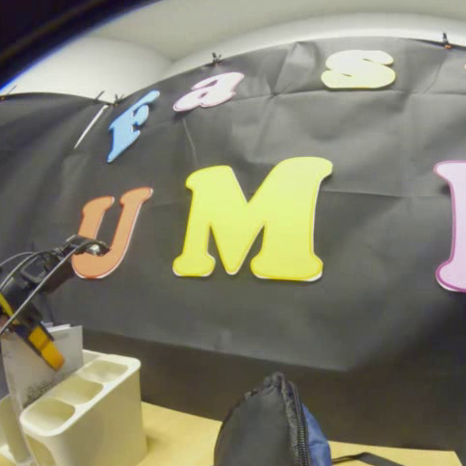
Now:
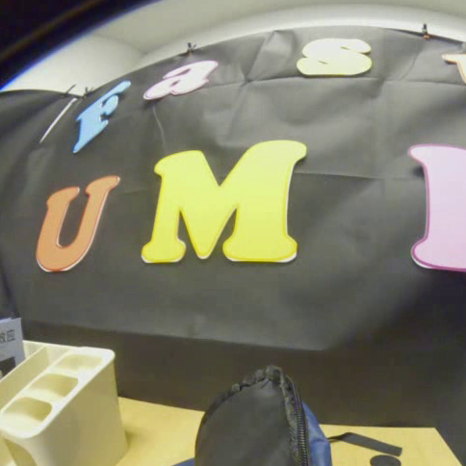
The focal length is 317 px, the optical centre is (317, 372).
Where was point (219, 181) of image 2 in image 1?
[247, 197]
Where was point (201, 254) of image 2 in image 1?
[230, 270]
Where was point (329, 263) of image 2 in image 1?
[354, 283]
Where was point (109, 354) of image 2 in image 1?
[135, 363]
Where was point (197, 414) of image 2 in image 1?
[217, 424]
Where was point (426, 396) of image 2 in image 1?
[446, 419]
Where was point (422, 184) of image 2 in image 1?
[448, 203]
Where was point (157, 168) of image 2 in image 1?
[188, 181]
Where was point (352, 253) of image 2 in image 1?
[377, 273]
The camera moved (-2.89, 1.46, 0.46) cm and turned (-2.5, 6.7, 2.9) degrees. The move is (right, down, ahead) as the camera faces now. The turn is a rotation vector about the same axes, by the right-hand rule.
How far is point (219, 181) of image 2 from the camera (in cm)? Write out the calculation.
In image 1: (247, 197)
Lens distortion: too large to triangulate
Depth by eye ≈ 51.8 cm
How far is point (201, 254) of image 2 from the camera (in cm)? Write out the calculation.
In image 1: (230, 270)
Lens distortion: too large to triangulate
Depth by eye ≈ 56.1 cm
